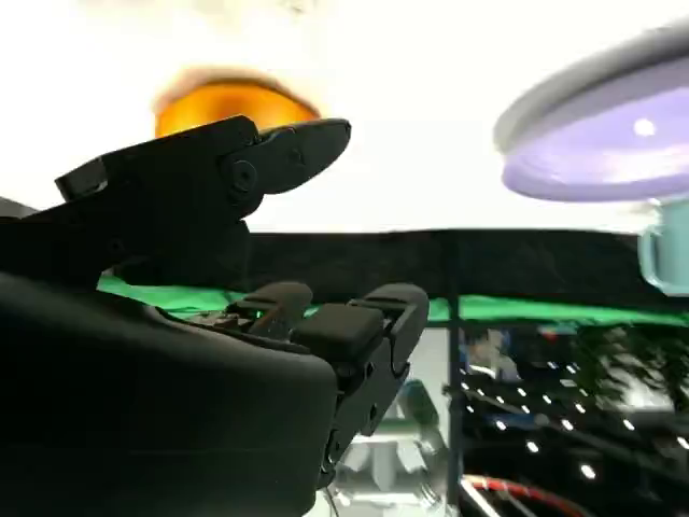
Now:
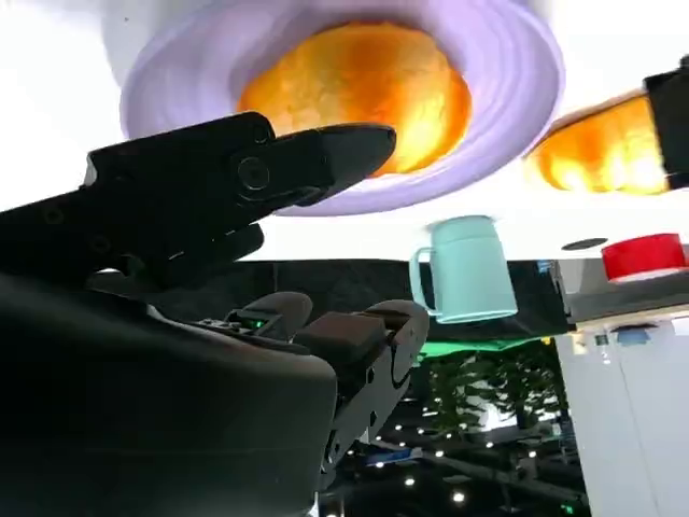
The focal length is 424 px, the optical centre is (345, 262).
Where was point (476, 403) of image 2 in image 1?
[619, 377]
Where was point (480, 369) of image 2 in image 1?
[629, 342]
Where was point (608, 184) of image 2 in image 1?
out of view
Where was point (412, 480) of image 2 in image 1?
[536, 447]
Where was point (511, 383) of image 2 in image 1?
[666, 363]
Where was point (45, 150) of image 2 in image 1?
[409, 156]
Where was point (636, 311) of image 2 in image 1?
out of view
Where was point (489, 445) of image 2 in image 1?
[628, 426]
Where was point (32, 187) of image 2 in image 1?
[373, 178]
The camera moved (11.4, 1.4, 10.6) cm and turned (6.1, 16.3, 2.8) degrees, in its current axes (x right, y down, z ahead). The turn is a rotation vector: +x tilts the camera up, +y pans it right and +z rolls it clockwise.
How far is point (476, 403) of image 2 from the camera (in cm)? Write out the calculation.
Same point in image 1: (619, 377)
Lens distortion: small
Without the rotation = (619, 377) rotated by (-6.1, -16.3, -2.8) degrees = (482, 399)
Shift in x = 482 - 476 = 6 px, too small to triangulate
Estimated depth ≈ 403.5 cm
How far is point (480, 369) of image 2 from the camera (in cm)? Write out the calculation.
Same point in image 1: (629, 342)
Lens distortion: small
Without the rotation = (629, 342) rotated by (-6.1, -16.3, -2.8) degrees = (487, 366)
Shift in x = 487 - 480 = 7 px, too small to triangulate
Estimated depth ≈ 406.7 cm
